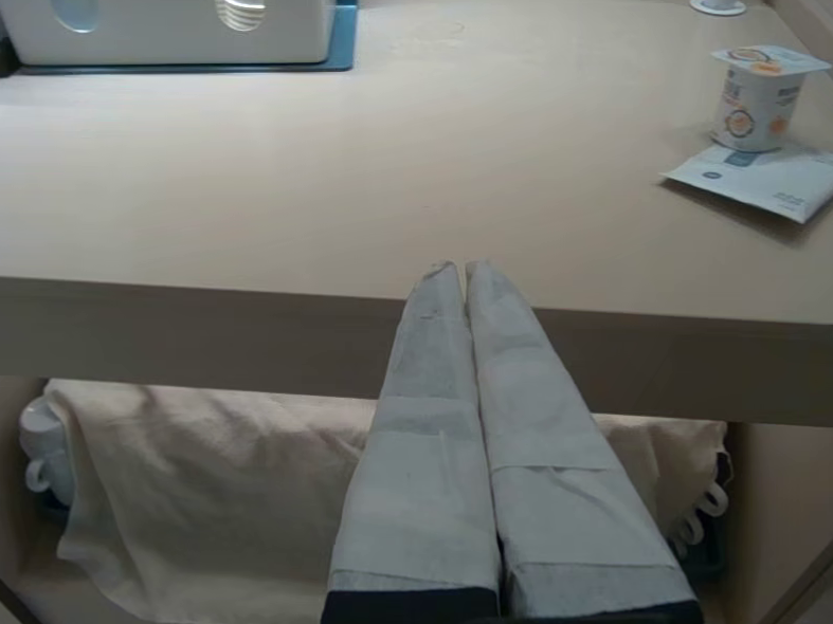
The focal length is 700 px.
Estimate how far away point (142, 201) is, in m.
0.465
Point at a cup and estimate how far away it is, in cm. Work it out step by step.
Location: (758, 95)
Endpoints: (772, 46), (772, 149)
Span in pixels = 149 - 46 = 103 px
Actual span ≈ 7.5 cm
Distance from the camera = focal length · actual span / span in pixels = 700 · 7.5 / 103 = 51.0 cm
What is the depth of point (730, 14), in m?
0.713
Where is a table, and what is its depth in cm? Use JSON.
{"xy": [149, 209], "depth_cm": 45.9}
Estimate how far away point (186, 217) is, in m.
0.453
